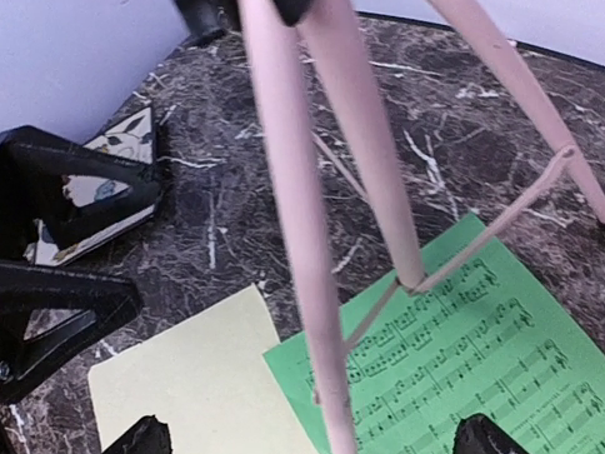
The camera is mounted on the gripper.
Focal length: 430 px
Operator: Could you tell me how far apart pixel [329, 48] and pixel [499, 378] really are?
Robot: Roughly 0.250 m.
Operator: Looking at this photo, what's the depth of pixel [96, 245]?
Robot: Roughly 0.461 m.
Operator: From the camera, how far is pixel [499, 378]?
Robot: Roughly 0.269 m.
Operator: Distance of pixel [228, 322] from the lens?
Robot: Roughly 0.368 m.
